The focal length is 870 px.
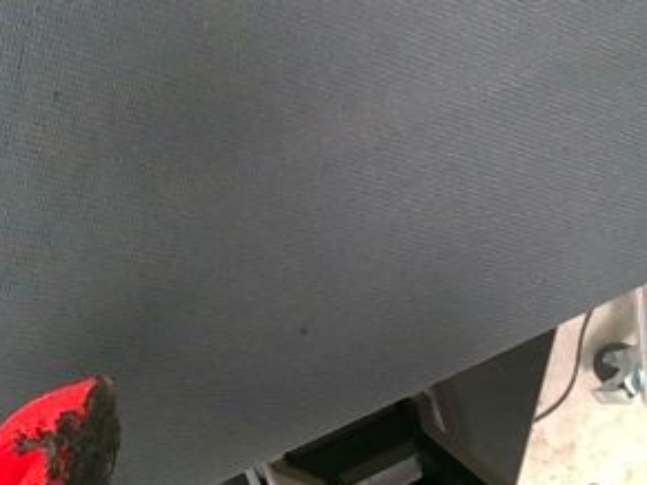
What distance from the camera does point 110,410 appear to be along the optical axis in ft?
0.32

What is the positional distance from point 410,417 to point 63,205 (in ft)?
2.23

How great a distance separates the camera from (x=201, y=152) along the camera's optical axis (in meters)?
0.17

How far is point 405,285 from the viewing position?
0.638 feet

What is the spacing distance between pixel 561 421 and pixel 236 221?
1.28 meters

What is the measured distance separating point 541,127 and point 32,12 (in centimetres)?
10.9

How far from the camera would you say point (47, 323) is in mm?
172

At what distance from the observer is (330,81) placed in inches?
6.85

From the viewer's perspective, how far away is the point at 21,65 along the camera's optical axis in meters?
0.15

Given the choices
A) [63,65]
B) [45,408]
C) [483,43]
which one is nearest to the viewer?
[45,408]

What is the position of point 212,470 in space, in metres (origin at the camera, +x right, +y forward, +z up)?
(-0.024, 0.194, -0.050)

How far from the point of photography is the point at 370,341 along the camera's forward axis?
19.6 cm

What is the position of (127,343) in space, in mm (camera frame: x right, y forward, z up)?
(-40, 178, -20)

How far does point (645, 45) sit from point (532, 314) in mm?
69

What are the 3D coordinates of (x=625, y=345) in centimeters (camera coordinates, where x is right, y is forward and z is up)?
(47.2, 132.8, -16.1)

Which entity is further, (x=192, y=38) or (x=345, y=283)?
(x=345, y=283)

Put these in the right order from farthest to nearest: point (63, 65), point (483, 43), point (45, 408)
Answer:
point (483, 43)
point (63, 65)
point (45, 408)

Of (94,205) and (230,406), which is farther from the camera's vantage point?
(230,406)

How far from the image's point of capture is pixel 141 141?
0.545 ft

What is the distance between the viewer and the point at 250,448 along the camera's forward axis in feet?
0.64

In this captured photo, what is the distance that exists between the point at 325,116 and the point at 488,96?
3.7 cm

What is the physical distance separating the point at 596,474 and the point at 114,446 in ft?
4.76

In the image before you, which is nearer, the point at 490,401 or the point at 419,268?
the point at 419,268
